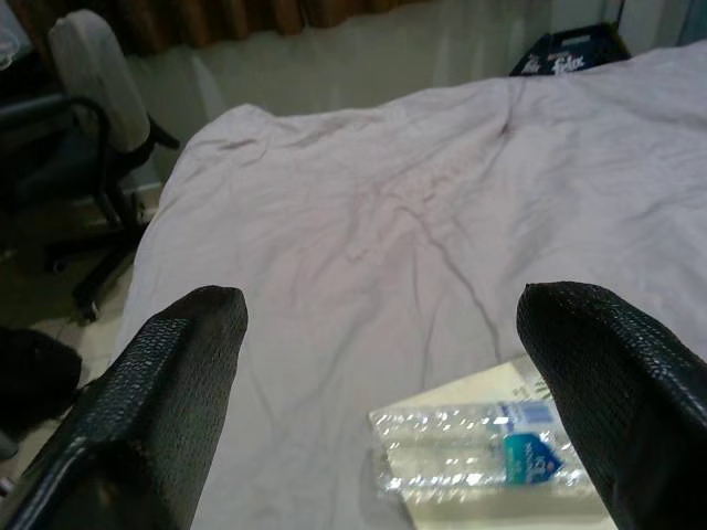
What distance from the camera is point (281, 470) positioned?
1.138ft

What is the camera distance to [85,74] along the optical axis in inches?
40.02

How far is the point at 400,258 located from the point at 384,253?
2.3cm

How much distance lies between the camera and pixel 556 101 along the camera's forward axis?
890mm

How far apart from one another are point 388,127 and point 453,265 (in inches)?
16.88

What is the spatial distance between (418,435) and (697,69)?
3.374ft

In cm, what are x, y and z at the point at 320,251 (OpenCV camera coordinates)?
(-4.4, -1.7, 57.2)

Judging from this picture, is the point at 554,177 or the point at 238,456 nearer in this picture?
the point at 238,456

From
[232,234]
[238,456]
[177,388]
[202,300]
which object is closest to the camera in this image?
[177,388]

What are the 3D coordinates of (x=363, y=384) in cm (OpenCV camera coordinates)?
(0.8, 10.9, 40.0)

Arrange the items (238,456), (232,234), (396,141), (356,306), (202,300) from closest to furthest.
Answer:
(202,300)
(238,456)
(356,306)
(232,234)
(396,141)

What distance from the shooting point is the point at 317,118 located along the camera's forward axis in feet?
2.949

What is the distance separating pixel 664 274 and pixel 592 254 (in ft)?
0.238

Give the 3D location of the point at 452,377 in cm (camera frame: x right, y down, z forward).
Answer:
(8.7, 10.1, 39.6)

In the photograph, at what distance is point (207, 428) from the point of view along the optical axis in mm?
78

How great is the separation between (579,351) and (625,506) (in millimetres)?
25

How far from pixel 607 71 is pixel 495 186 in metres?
0.590

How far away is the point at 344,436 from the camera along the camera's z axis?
0.361 m

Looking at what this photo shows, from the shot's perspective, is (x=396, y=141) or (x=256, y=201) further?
(x=396, y=141)

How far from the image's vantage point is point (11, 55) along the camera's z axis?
1.173 metres

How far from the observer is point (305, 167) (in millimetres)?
767

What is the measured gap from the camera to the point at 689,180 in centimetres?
60.6
